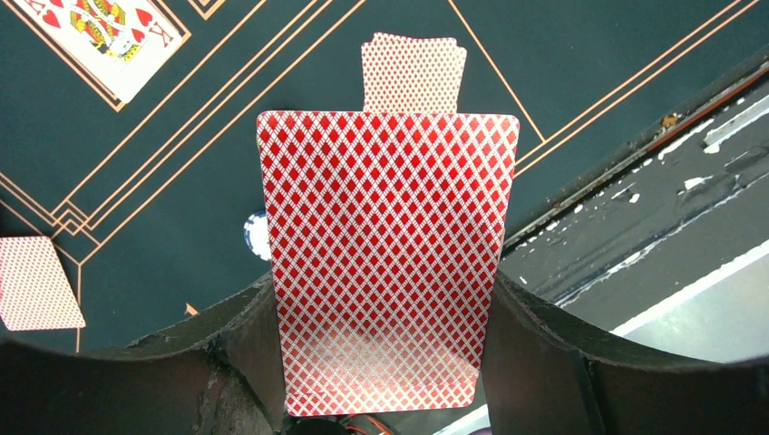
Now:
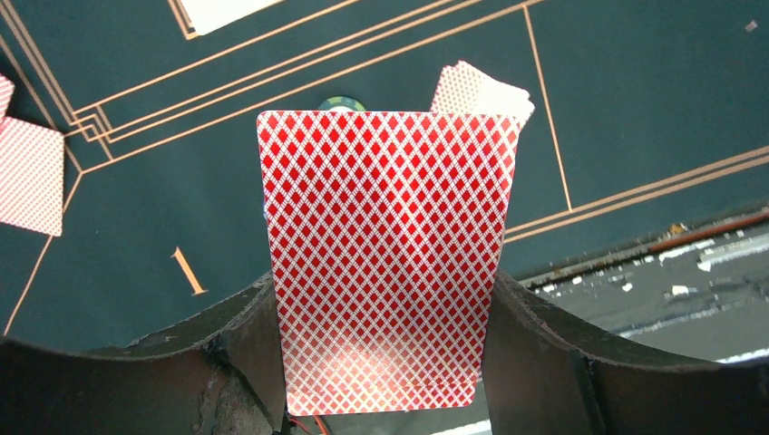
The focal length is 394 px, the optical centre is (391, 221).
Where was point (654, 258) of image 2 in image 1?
[653, 159]
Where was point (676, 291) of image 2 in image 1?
[689, 185]
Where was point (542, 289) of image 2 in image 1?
[545, 229]
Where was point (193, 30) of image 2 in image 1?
[119, 101]
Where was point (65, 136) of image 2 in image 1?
[52, 237]
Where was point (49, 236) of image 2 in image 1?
[77, 329]
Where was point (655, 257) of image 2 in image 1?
[653, 158]
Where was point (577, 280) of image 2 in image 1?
[578, 208]
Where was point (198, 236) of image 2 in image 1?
[201, 288]
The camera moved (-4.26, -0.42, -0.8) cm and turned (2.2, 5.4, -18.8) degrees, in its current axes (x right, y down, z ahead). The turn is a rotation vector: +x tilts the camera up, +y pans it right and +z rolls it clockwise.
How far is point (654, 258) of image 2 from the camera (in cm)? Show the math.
In image 1: (653, 159)
Lens distortion: small
Without the rotation = (653, 159) rotated by (-2.2, -5.4, 18.8) degrees = (606, 254)
Parallax in x = 606 - 654 = -48 px
Pixels from centre = 606 - 391 = 215 px
Depth = (focal length × move right - pixels from centre × move ahead) / parallax = (394 × (-4.26) - 215 × (-0.8)) / (-48) = (-1678.44 - (-172)) / (-48) = -1506.44 / (-48) = 31.4 cm
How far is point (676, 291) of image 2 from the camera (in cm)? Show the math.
In image 1: (689, 185)
Lens distortion: small
Without the rotation = (689, 185) rotated by (-2.2, -5.4, 18.8) degrees = (629, 288)
Parallax in x = 629 - 676 = -47 px
Pixels from centre = 629 - 391 = 238 px
Depth = (focal length × move right - pixels from centre × move ahead) / parallax = (394 × (-4.26) - 238 × (-0.8)) / (-47) = (-1678.44 - (-190.4)) / (-47) = -1488.04 / (-47) = 31.7 cm
